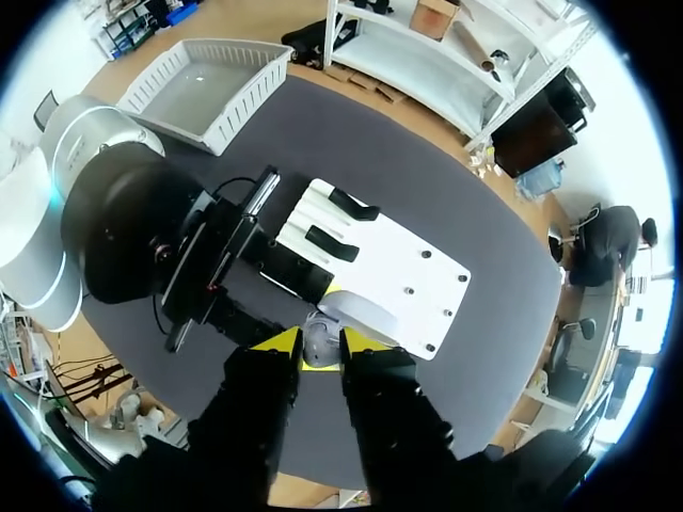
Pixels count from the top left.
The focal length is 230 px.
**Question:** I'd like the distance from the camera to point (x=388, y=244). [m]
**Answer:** roughly 0.31m

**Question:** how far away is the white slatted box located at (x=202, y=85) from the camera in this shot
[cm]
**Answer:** roughly 34cm

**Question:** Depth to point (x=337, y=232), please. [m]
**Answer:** roughly 0.31m

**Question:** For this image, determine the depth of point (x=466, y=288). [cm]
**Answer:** roughly 32cm

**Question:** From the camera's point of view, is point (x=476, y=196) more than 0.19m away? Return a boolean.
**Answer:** true

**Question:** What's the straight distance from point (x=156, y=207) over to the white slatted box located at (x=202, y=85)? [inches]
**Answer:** roughly 19in

